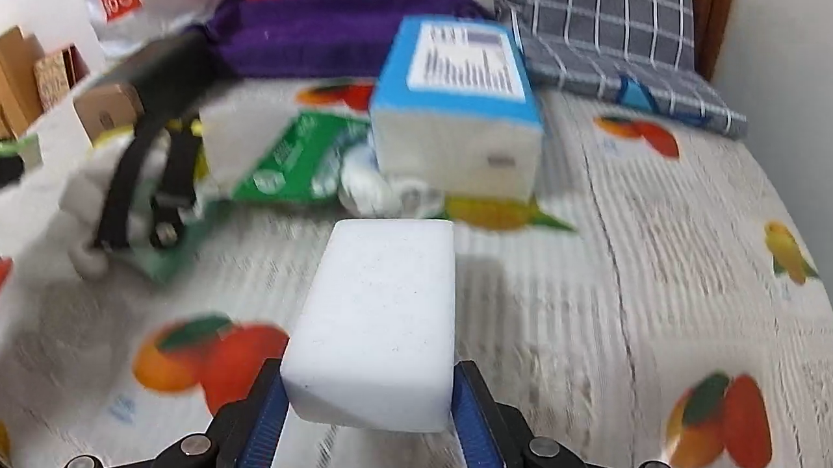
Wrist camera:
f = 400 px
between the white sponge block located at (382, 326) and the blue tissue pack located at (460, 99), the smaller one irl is the white sponge block.
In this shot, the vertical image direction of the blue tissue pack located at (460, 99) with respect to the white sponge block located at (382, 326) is up.
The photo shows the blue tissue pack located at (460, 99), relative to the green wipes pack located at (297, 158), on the right.
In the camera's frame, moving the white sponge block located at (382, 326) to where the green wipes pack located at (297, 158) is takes 4.6 cm to the left, 8.1 cm up and 11.3 cm forward.
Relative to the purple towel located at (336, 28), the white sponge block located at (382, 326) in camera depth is closer.
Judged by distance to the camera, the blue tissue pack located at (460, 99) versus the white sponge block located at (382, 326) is farther.
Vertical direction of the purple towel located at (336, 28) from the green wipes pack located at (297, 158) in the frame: up
